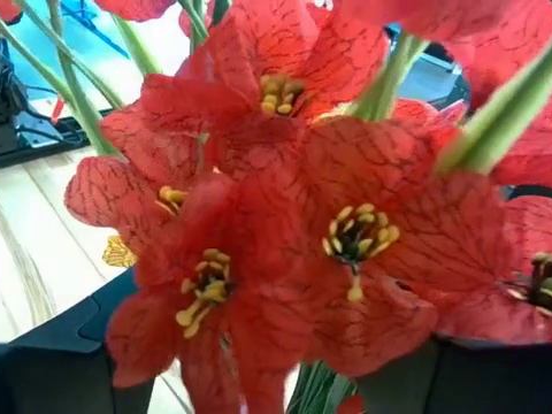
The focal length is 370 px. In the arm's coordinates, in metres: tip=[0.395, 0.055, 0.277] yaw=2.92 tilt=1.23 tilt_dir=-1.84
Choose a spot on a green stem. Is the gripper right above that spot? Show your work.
Green stem: at (497, 125)
Where the gripper would land: (257, 267)
Gap right in the image ≈ 0.029 m
Gap up in the image ≈ -0.015 m, ignoring height (the point only appears above the landing spot because of the viewpoint)
Image right, in the arm's axes = (cos(yaw), sin(yaw)) = (cos(2.92), sin(2.92)) = (-0.976, 0.220)
Image up, in the arm's axes = (-sin(yaw), cos(yaw)) = (-0.220, -0.976)
Move = gap right × image right + gap up × image up = 0.029 × (-0.976, 0.220) + (-0.015) × (-0.220, -0.976) = (-0.025, 0.021) m
Goal = tip + move = (0.395, 0.055) + (-0.025, 0.021) = (0.370, 0.076) m
Length of the move = √((-0.025)² + 0.021²) = 0.033 m
Lined up (within 0.02 m)? 0.033 ≥ 0.02, so no
